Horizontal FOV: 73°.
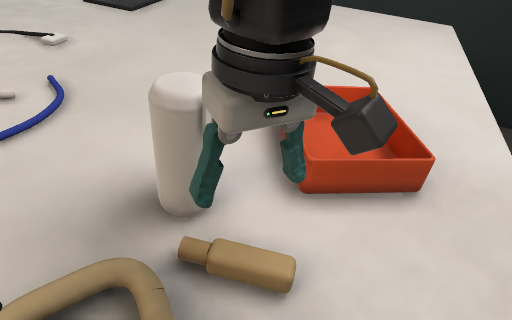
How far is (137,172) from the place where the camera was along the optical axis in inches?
18.73

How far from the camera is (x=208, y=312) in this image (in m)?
0.327

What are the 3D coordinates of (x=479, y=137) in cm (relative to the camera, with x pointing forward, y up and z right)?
(64.2, 4.2, 41.3)

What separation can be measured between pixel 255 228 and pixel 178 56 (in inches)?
21.49

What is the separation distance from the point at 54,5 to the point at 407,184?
1.102m

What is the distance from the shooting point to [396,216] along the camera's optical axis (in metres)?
0.455

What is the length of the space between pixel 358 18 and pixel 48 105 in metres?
1.065

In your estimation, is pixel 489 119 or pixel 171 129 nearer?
pixel 171 129

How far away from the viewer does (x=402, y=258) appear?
0.400m

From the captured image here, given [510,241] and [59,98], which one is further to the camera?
[59,98]

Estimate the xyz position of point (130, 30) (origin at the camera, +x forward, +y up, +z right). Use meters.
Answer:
(0.927, 0.345, -0.334)

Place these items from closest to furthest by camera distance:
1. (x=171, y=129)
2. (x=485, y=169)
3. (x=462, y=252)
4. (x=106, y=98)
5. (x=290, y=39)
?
(x=290, y=39)
(x=171, y=129)
(x=462, y=252)
(x=485, y=169)
(x=106, y=98)

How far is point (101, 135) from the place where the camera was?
53.6cm

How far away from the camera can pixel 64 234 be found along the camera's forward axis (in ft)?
1.255

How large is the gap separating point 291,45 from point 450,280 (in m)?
0.330

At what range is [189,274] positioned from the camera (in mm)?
358

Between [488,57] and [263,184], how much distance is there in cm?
218.6

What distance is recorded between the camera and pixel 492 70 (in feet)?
6.863

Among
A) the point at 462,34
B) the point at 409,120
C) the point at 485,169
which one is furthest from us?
the point at 462,34

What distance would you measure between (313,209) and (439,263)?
0.510 ft

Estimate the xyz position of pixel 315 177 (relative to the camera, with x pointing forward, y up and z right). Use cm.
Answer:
(45.2, -2.3, 7.7)

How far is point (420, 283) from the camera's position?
37.5cm

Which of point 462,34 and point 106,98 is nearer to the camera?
point 106,98
